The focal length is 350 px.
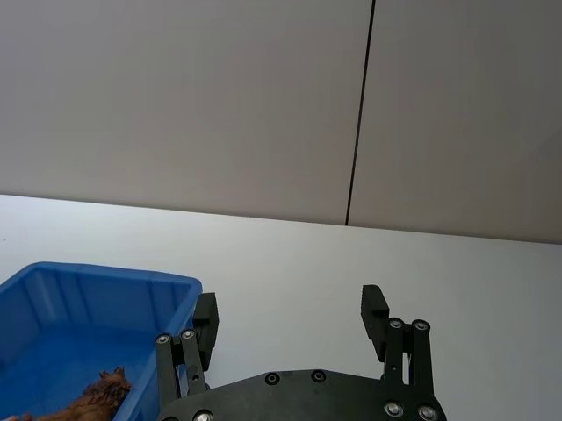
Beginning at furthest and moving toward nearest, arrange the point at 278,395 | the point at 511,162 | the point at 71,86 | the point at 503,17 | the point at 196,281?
the point at 71,86 > the point at 511,162 > the point at 503,17 > the point at 196,281 > the point at 278,395

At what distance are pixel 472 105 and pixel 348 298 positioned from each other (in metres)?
0.31

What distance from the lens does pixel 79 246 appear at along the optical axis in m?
0.49

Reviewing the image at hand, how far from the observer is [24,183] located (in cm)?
62.7

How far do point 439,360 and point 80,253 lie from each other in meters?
0.46

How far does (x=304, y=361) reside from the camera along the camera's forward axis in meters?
0.33

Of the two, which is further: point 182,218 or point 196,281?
point 182,218

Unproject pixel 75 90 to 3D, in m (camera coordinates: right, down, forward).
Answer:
(-0.319, -0.188, 0.536)

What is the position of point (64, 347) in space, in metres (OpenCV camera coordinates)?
(-0.208, 0.132, 0.330)

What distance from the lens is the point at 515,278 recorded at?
0.45 meters

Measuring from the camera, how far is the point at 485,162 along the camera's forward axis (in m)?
0.49

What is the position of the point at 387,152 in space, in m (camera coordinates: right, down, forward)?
(0.158, -0.086, 0.508)

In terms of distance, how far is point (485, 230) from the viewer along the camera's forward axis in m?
0.54

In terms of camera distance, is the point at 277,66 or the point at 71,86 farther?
the point at 71,86

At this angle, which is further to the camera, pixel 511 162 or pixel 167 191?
pixel 167 191

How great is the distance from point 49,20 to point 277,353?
0.56 m

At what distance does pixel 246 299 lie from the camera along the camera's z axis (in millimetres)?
407

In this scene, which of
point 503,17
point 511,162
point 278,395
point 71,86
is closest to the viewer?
point 278,395

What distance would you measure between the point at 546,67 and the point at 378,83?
20.2 centimetres

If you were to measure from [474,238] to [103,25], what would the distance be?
64.1cm

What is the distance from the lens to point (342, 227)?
556 mm

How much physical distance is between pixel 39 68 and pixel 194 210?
0.32 m

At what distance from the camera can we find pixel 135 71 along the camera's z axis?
51.2cm
